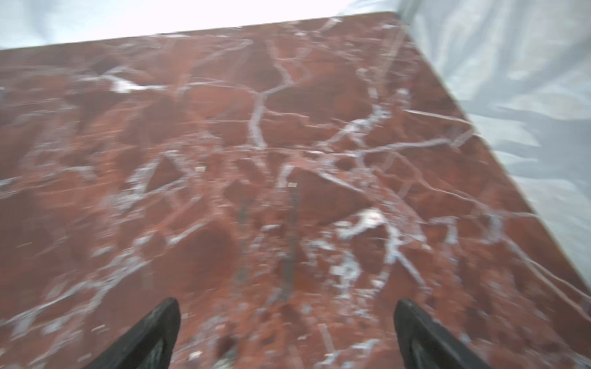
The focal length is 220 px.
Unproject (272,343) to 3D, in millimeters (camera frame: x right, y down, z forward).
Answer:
(-19, 120, 178)

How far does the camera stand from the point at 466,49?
349mm

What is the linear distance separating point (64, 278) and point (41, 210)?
7.5 centimetres

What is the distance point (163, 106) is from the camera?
27.1cm

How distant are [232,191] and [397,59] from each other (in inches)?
12.16

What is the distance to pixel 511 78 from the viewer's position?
0.30 meters

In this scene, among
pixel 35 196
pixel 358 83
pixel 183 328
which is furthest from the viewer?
pixel 358 83

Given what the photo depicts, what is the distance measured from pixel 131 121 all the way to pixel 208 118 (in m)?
0.09

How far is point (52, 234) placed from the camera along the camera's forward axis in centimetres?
19.7

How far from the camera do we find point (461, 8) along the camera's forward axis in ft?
1.13

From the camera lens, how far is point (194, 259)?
0.655 feet

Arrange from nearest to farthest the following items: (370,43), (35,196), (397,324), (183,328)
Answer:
(397,324), (183,328), (35,196), (370,43)

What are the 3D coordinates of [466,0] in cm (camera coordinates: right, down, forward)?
(25.4, -25.5, 33.8)

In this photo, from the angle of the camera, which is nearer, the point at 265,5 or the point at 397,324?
the point at 397,324

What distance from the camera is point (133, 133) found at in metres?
0.25

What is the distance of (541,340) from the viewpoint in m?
0.20

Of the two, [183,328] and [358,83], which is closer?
[183,328]

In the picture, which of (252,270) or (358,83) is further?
(358,83)

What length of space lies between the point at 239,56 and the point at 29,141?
0.889ft

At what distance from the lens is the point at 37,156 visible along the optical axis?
0.750 feet

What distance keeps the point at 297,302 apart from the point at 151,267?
0.13 meters

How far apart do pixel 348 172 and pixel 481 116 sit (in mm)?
221

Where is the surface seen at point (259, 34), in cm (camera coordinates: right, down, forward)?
(-5.8, -22.2, 34.5)
